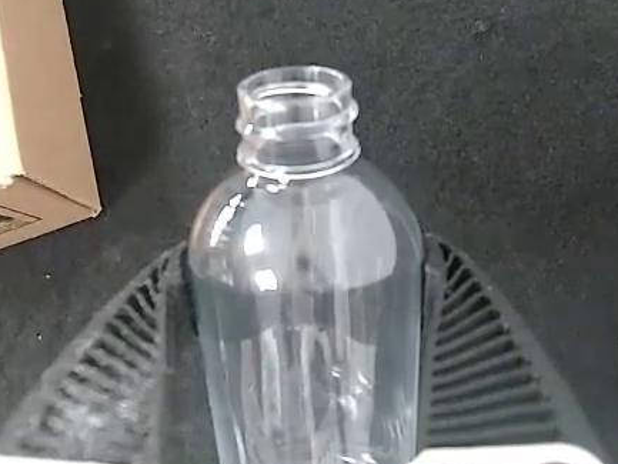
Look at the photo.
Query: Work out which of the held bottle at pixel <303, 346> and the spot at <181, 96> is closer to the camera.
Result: The held bottle at pixel <303, 346>.
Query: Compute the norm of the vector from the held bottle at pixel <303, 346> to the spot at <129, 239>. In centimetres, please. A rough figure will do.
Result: 14 cm.
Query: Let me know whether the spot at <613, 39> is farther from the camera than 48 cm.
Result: Nope.
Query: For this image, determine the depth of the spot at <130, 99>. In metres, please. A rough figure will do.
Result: 0.25 m.
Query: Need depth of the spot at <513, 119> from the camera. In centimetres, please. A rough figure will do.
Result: 22 cm.
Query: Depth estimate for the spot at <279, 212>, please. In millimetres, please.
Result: 118 mm.
